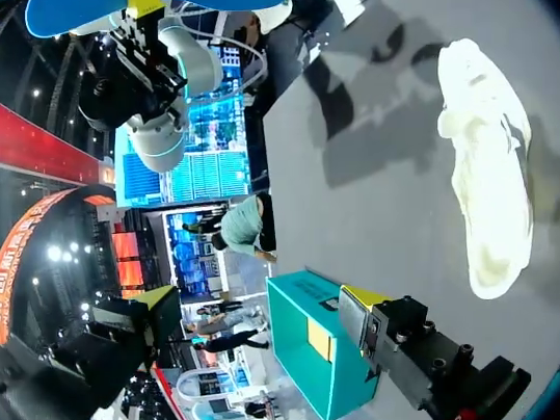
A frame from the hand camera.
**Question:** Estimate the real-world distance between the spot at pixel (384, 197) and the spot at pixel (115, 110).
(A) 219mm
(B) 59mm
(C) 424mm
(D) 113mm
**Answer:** (C) 424mm

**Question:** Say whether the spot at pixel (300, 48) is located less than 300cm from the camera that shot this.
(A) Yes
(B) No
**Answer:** (A) Yes

